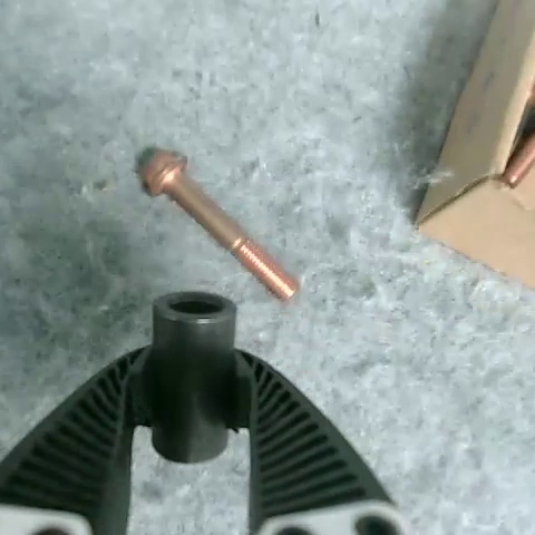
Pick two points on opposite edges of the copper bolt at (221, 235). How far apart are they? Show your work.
Real size ≈ 7.6 cm
Edge pixels: (146, 151), (276, 296)
Apparent size = √((276 - 146)² + (296 - 151)²) = 195 px
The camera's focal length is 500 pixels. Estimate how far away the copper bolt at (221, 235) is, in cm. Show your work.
Depth = focal length × real size / apparent size = 500 × 7.6 / 195 = 19.5 cm
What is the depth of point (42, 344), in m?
0.173
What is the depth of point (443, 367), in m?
0.188
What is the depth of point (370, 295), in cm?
19.2
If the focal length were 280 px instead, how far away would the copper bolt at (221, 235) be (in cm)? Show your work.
Depth = focal length × real size / apparent size = 280 × 7.6 / 195 = 10.9 cm
